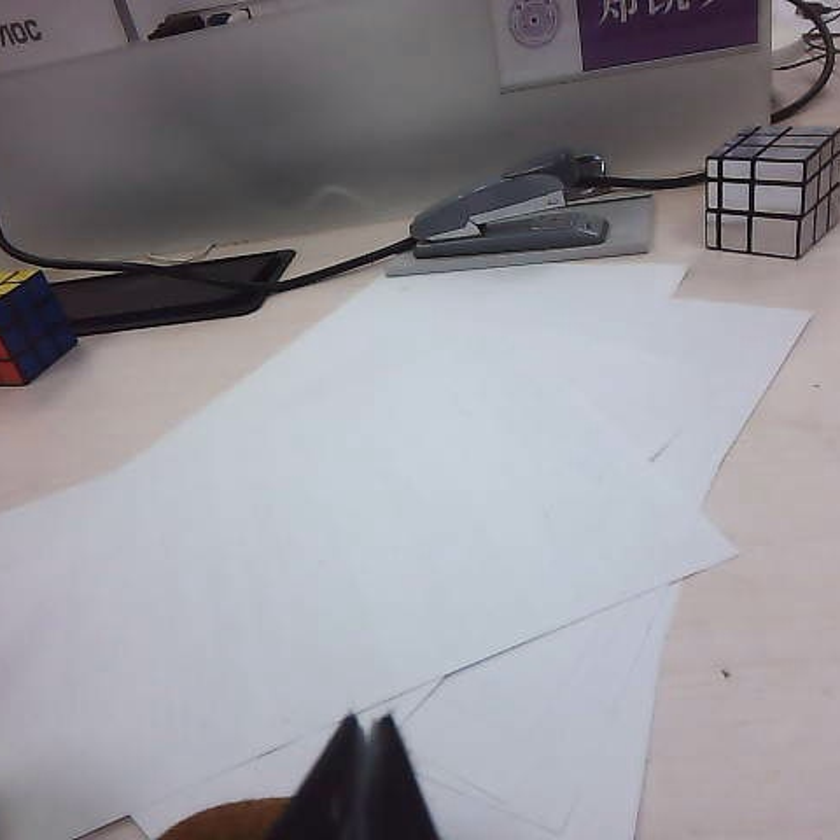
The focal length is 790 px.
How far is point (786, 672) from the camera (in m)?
0.241
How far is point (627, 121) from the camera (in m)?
0.587
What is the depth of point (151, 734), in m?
0.271
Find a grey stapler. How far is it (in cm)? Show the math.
Location: (525, 210)
Edge pixels: (506, 172), (511, 251)
Apparent size = √((511 − 506)² + (251 − 172)²) = 79 px
Real size ≈ 5.1 cm
Distance from the camera = focal length × real size / apparent size = 790 × 5.1 / 79 = 51.0 cm
